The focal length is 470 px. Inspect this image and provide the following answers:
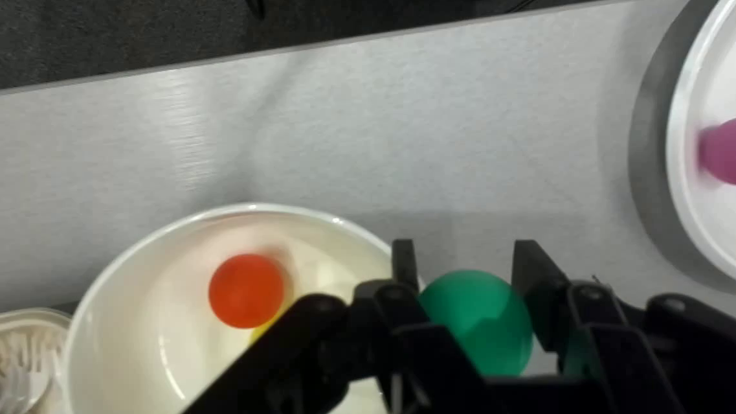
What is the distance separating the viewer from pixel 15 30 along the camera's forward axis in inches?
38.01

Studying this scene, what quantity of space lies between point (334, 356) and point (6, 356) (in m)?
0.264

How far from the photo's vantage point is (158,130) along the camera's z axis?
263 millimetres

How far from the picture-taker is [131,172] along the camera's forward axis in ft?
0.878

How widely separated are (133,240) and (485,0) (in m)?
0.954

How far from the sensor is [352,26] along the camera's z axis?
1012 millimetres

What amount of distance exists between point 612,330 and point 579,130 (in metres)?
0.213

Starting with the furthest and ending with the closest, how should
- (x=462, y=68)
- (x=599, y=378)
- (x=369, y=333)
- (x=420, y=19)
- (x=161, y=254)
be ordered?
(x=420, y=19), (x=462, y=68), (x=161, y=254), (x=369, y=333), (x=599, y=378)

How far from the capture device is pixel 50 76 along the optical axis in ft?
3.246

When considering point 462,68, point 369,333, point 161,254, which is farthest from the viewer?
point 462,68

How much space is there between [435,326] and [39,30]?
1164 mm

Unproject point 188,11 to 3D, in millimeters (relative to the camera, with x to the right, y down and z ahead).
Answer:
(-371, -402, 985)

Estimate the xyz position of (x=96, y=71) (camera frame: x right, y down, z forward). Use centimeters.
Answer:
(-56.5, -28.2, 99.5)

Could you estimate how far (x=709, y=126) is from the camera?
0.287 meters

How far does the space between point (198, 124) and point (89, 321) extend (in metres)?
0.113

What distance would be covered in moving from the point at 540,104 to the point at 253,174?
0.174 meters

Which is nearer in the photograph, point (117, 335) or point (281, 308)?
point (117, 335)

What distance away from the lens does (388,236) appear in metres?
0.293

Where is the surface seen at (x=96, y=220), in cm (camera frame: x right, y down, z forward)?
(-15.4, 0.8, 27.2)

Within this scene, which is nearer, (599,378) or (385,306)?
(599,378)

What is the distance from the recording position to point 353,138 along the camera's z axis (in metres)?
0.276

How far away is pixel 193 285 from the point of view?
0.902 ft

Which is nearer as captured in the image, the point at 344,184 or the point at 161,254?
the point at 161,254
